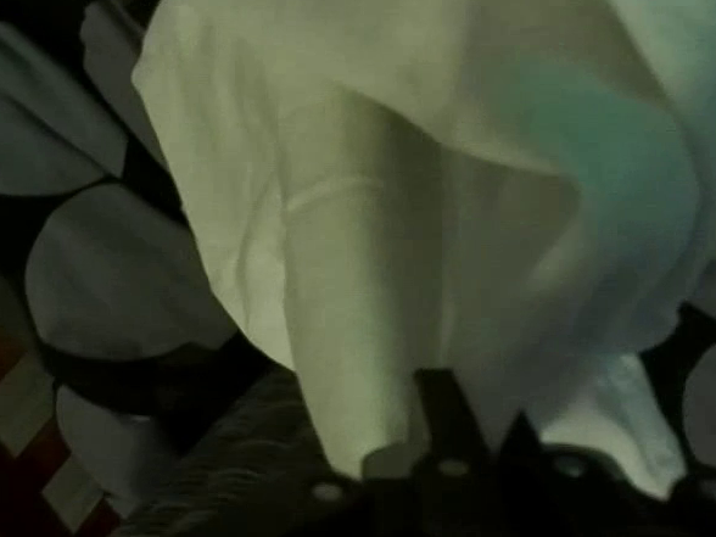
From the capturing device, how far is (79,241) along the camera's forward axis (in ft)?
1.510

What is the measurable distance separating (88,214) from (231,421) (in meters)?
0.130

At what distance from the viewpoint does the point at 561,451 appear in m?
0.133

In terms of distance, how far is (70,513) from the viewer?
2.385ft

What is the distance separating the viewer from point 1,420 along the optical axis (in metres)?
0.672

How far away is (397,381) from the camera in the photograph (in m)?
0.154

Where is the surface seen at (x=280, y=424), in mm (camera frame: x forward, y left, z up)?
(430, 38, -76)

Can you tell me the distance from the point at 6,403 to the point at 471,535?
0.643 m

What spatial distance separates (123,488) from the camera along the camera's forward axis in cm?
55.8

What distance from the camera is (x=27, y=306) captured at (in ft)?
1.549

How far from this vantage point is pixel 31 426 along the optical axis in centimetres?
69.5

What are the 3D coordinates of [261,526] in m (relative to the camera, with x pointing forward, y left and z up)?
(0.109, 0.012, -0.032)

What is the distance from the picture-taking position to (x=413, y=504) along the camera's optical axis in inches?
4.70

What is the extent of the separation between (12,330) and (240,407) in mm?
138

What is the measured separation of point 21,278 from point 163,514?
6.27 inches

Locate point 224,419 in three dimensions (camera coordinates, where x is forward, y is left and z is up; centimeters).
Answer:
(46.8, 7.1, -8.1)

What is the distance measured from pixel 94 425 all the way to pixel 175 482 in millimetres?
142
